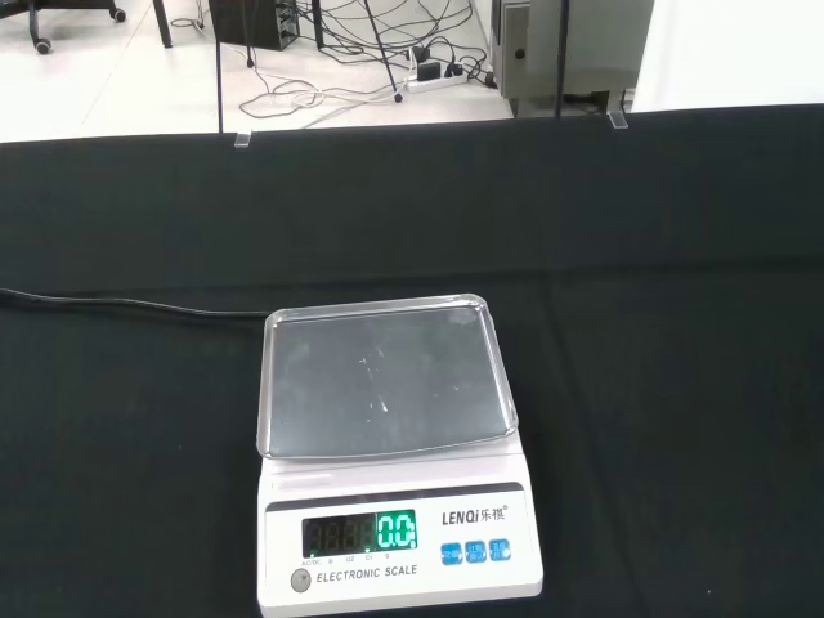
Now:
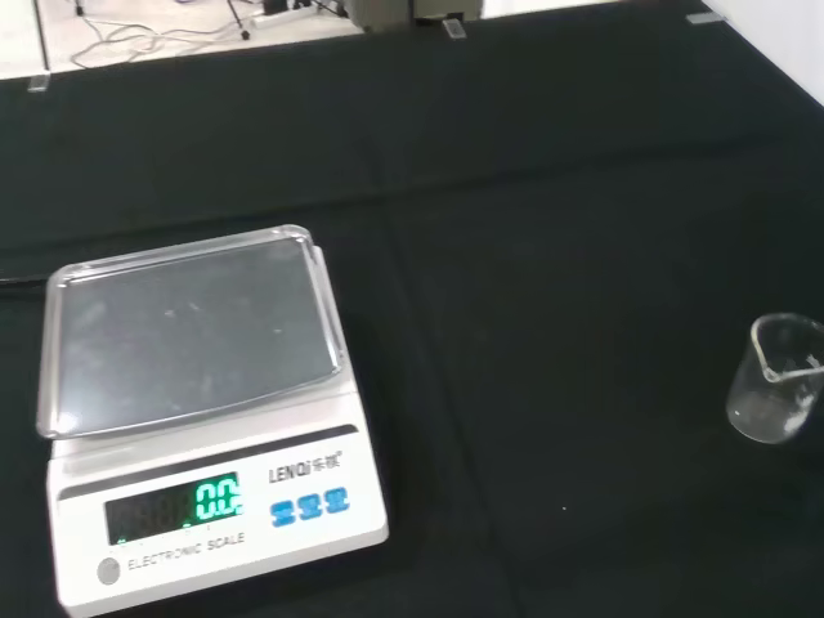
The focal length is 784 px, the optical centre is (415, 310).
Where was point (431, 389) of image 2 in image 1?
[585, 460]
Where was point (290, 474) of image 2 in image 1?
[460, 519]
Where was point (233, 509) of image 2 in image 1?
[408, 542]
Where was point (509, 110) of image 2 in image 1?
[669, 203]
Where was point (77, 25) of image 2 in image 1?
[247, 75]
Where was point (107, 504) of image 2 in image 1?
[304, 521]
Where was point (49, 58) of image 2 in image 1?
[222, 104]
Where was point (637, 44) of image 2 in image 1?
[800, 150]
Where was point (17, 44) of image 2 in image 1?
[193, 89]
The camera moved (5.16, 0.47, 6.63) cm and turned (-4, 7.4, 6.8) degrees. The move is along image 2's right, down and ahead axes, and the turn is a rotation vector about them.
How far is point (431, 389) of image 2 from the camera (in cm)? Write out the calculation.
Match in image 1: (585, 460)
Lens distortion: small
Corrected for the turn = (585, 460) rotated by (4, -7.4, -6.8) degrees = (493, 387)
Parallax in x = 493 − 431 = 62 px
Pixels from centre = 493 − 415 = 78 px
Depth = (focal length × move right − pixels from centre × move ahead) / parallax = (784 × 5.16 − 78 × 6.63) / 62 = (4045.44 − 517.14) / 62 = 3528.3 / 62 = 56.9 cm
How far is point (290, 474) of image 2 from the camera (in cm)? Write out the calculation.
Match in image 1: (460, 519)
Lens distortion: small
Corrected for the turn = (460, 519) rotated by (4, -7.4, -6.8) degrees = (380, 461)
Parallax in x = 380 − 290 = 90 px
Pixels from centre = 380 − 415 = -35 px
Depth = (focal length × move right − pixels from centre × move ahead) / parallax = (784 × 5.16 − (-35) × 6.63) / 90 = (4045.44 − (-232.05)) / 90 = 4277.49 / 90 = 47.5 cm
